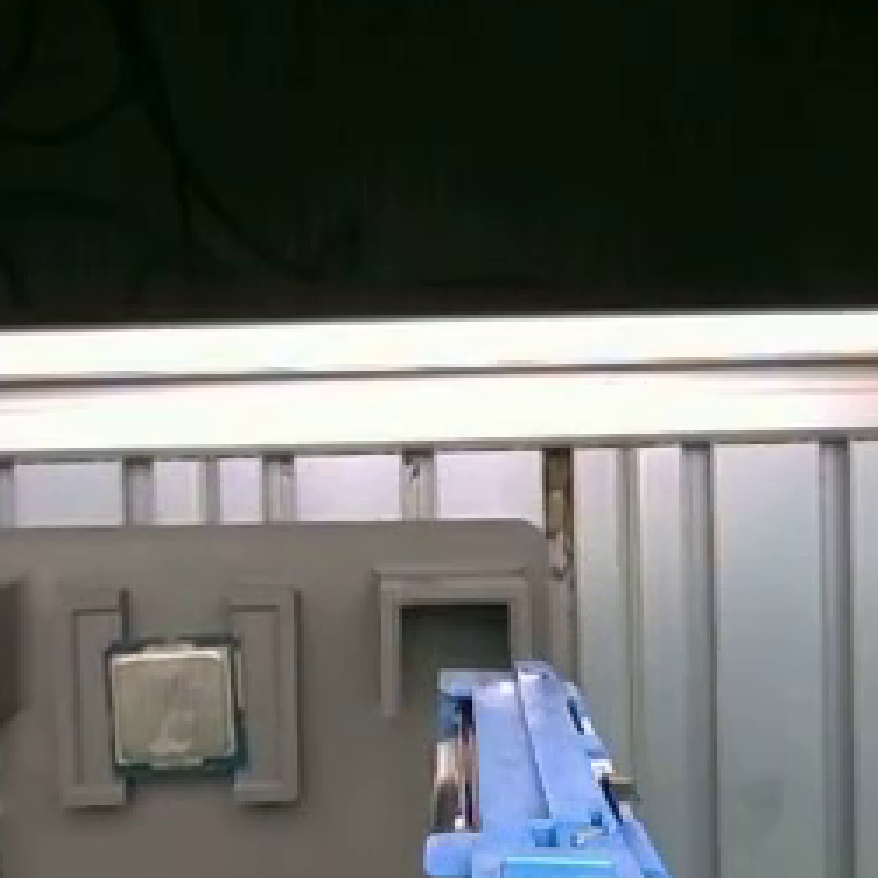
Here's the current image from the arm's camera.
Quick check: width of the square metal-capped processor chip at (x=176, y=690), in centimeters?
3.4 centimeters
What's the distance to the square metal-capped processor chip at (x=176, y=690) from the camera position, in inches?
14.7 inches
